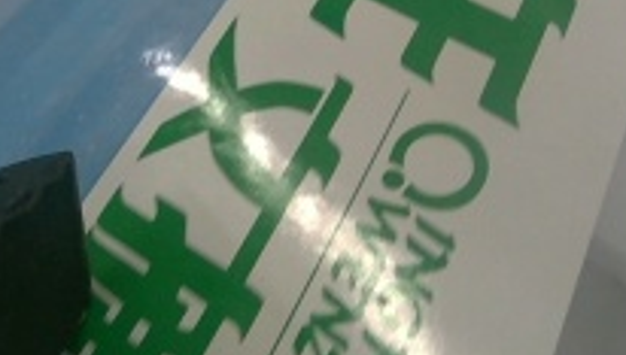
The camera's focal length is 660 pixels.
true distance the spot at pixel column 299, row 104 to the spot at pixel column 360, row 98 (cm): 1.0
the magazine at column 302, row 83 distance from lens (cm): 11.1
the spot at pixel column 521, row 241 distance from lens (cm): 9.6
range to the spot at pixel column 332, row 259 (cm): 9.8
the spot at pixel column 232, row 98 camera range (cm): 11.1
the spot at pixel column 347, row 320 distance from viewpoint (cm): 9.4
